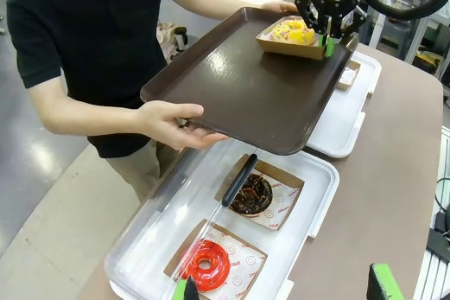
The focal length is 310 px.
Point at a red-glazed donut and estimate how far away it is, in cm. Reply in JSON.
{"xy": [208, 279], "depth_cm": 54.0}
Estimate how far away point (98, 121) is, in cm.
52.3
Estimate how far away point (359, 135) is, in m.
0.852
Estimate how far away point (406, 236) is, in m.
0.680
